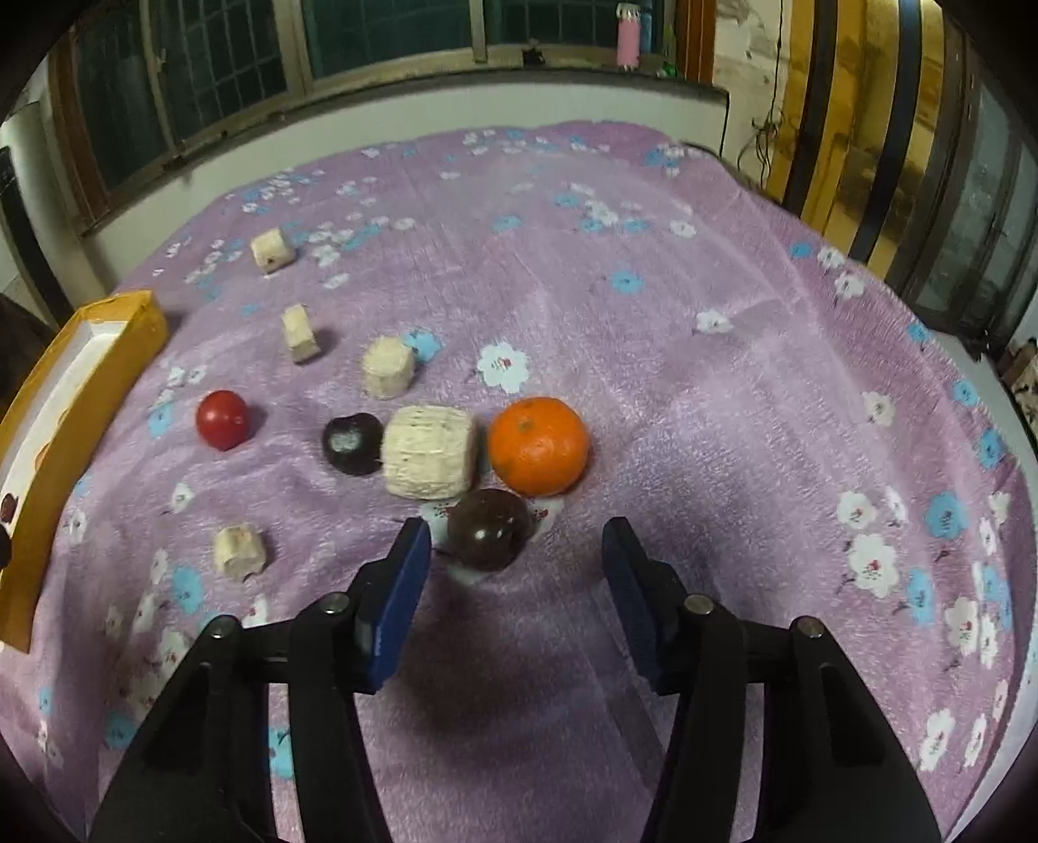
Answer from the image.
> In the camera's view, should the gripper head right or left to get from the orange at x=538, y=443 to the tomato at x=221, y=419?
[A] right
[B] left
B
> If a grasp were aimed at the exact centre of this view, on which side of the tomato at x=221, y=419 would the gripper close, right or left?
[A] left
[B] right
B
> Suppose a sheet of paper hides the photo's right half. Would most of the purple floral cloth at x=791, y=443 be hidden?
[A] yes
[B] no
A
